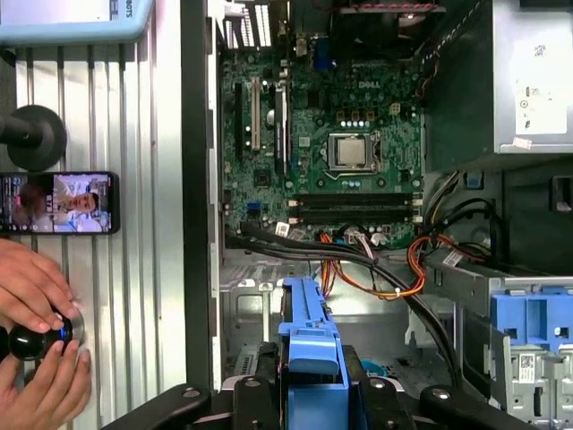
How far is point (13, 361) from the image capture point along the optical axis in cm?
41.3

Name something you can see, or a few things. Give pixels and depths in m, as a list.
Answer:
- phone (58,202): 0.438 m
- motherboard (331,152): 0.428 m

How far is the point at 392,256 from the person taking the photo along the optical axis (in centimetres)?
43.4

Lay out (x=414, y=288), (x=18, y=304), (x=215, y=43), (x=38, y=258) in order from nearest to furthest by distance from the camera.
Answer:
1. (x=215, y=43)
2. (x=414, y=288)
3. (x=18, y=304)
4. (x=38, y=258)

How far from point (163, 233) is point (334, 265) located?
224mm

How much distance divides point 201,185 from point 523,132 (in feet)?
0.884

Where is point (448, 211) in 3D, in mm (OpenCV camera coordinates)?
(199, -9, 435)

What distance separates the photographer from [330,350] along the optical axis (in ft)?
0.418

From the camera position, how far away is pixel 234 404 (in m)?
0.098

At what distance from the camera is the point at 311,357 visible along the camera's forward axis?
0.124 m

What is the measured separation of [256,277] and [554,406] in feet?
0.901

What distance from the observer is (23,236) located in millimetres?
450

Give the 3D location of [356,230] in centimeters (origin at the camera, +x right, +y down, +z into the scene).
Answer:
(8.2, 1.3, 41.7)

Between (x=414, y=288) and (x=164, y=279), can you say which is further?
(x=164, y=279)

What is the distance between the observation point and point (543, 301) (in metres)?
0.285

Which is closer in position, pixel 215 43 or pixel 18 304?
pixel 215 43

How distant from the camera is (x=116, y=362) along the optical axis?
1.497 feet

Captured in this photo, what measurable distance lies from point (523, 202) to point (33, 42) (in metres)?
0.611
